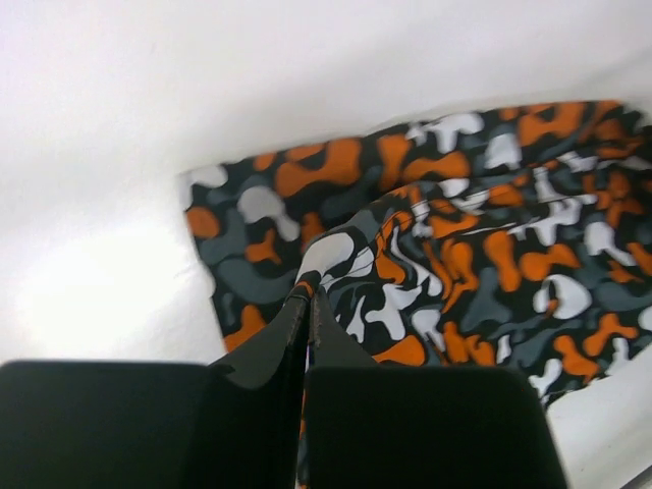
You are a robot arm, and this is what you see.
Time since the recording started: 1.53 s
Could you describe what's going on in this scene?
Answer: A dark gripper reaches in from the bottom of the view and seems to be pinching a piece of patterned fabric. The fabric has orange, white, grey and black blotches, and it lies partly folded and wrinkled on a pale surface.
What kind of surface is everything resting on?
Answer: It's resting on a plain, smooth white surface.
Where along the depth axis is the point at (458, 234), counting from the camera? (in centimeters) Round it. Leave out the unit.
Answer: 32
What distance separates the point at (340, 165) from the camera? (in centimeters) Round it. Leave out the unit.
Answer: 31
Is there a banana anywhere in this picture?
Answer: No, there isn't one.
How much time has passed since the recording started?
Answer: 1.53 seconds have passed since the recording started.
